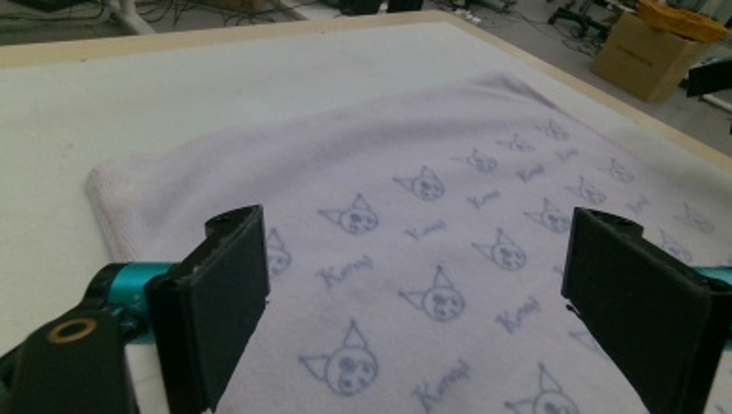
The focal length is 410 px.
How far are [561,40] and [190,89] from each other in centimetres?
324.3

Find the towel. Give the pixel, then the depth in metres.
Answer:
[448, 202], 0.241 metres

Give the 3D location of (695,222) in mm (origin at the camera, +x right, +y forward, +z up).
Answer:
(235, 283, -11)

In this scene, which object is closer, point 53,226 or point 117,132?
point 53,226

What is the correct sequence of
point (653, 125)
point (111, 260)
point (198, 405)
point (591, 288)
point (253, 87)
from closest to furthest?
point (198, 405) → point (591, 288) → point (111, 260) → point (253, 87) → point (653, 125)

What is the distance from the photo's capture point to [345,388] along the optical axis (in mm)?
149

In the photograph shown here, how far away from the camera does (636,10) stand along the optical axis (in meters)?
2.229

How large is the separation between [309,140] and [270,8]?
217.4 centimetres

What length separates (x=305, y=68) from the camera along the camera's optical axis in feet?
1.087

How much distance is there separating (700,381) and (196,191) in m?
0.203

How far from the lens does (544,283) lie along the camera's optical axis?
8.19 inches

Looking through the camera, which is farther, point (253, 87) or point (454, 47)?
point (454, 47)

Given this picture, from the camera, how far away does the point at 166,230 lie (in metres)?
0.185

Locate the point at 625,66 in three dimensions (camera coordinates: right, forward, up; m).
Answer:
(1.516, 2.331, 0.818)

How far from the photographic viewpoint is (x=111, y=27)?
5.507 ft

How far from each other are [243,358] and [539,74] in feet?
1.380

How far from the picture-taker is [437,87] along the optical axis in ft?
1.172

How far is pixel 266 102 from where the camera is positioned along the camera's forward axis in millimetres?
281
